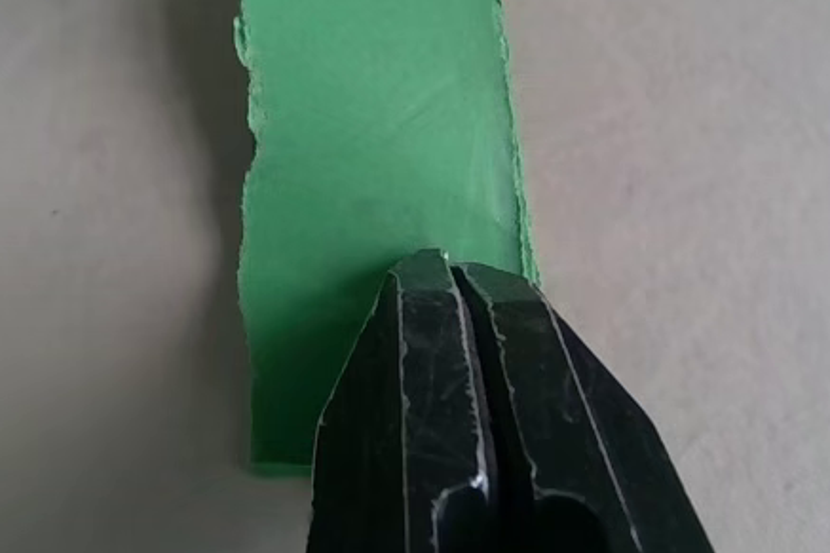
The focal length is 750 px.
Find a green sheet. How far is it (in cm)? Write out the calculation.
Location: (371, 29)
Edges: (252, 106), (510, 104)
Size in the image = sqrt((510 - 252)^2 + (106 - 104)^2) = 258 px
Actual size: about 3.8 cm
Distance = focal length * actual size / size in the image = 750 * 3.8 / 258 = 11.0 cm
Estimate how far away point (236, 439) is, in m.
0.10
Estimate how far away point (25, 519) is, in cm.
9.2
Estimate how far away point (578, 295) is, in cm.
10.4
